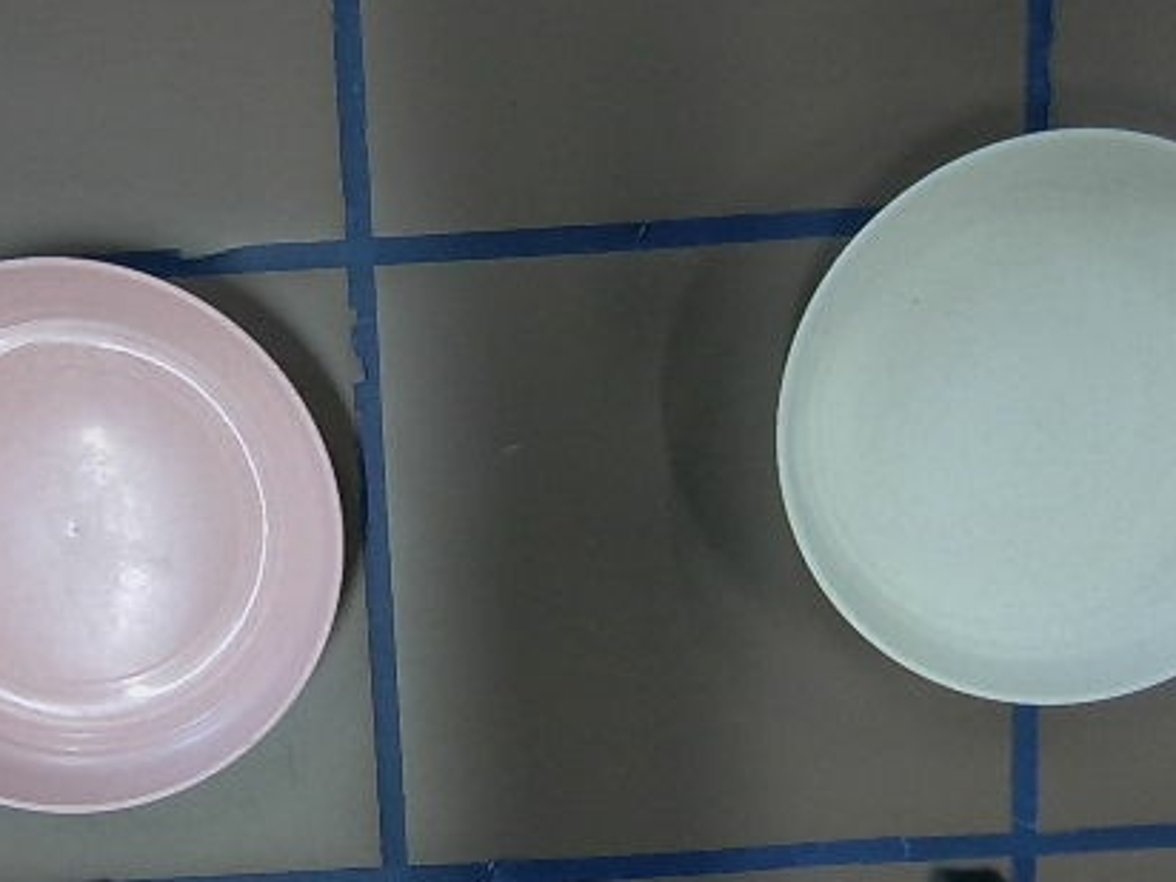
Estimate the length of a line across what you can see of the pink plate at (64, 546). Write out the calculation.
Physical size: about 20.4 cm
Opposite edges: (59, 261), (59, 809)
Apparent size = 809 - 261 = 548 px
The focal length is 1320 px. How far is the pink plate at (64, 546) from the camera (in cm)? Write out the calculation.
Distance from the camera = focal length * physical size / apparent size = 1320 * 20.4 / 548 = 49.1 cm
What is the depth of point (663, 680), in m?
0.499
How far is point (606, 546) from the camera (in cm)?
49.2
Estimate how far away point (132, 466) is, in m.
0.487
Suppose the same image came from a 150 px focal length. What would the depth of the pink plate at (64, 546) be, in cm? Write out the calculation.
Distance from the camera = focal length * physical size / apparent size = 150 * 20.4 / 548 = 5.6 cm
